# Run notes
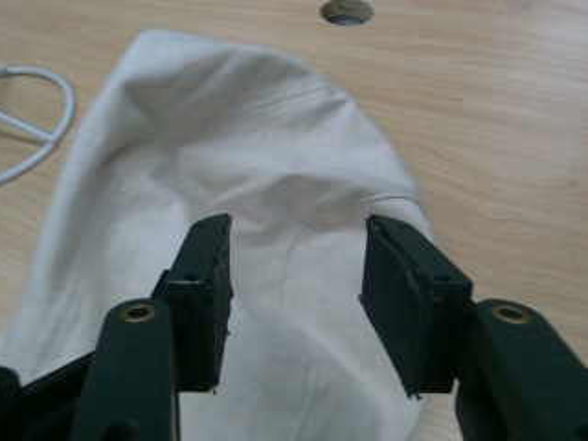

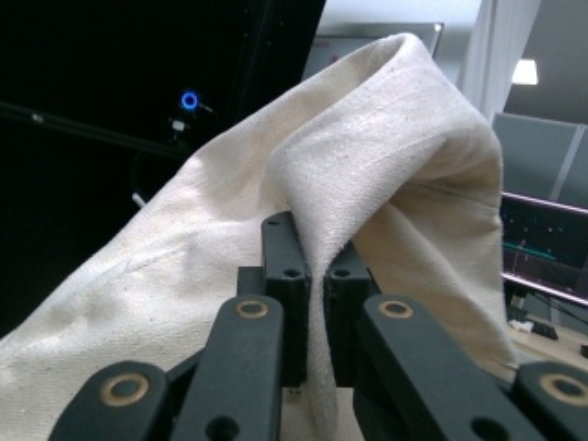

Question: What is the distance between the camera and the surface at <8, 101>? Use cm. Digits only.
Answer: 97.7

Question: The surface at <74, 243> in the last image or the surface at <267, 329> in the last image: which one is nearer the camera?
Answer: surface at <267, 329> in the last image

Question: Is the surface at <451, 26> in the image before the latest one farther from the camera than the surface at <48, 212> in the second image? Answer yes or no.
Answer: No.

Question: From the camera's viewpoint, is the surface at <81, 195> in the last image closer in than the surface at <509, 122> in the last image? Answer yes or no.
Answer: Yes.

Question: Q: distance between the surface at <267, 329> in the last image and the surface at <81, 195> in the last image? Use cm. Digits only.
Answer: 134.4

